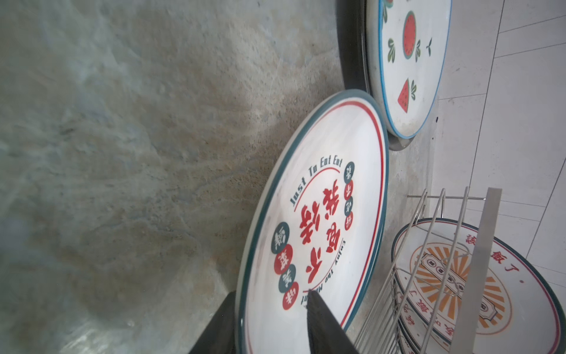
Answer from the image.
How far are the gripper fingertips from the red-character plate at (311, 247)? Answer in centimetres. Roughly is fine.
About 7 centimetres.
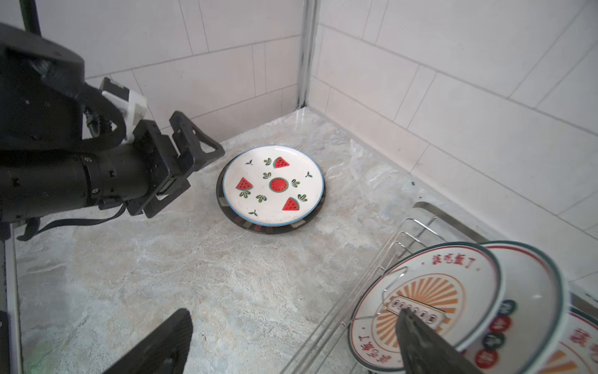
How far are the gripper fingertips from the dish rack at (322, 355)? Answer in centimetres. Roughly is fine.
About 25 centimetres.
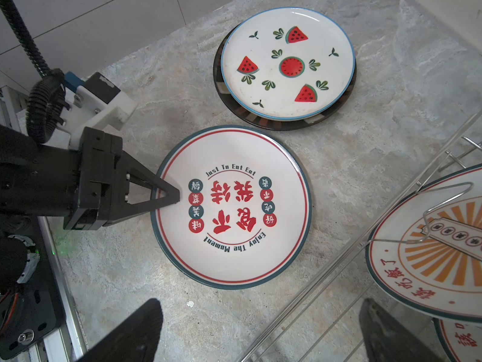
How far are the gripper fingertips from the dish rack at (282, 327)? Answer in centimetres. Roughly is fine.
About 18 centimetres.
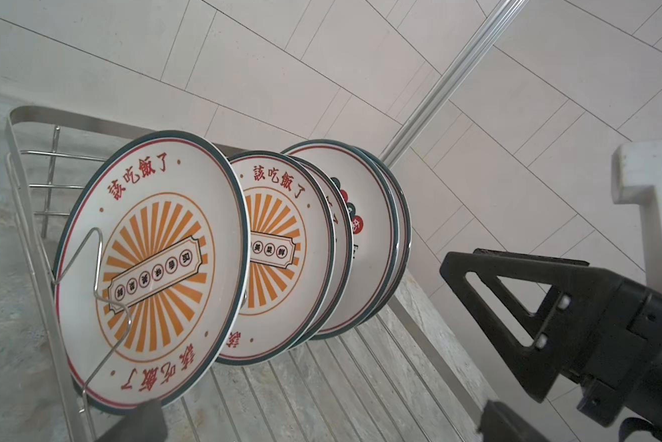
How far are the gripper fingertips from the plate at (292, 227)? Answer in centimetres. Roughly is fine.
About 21 centimetres.
